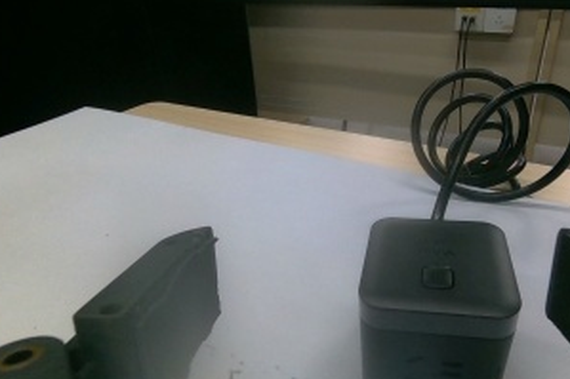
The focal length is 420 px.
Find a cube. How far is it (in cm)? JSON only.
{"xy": [439, 309], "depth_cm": 14.7}
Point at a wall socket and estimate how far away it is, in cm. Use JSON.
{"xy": [479, 19], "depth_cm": 120.4}
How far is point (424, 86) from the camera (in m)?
1.398
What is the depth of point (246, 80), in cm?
125.6
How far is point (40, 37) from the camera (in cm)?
78.7
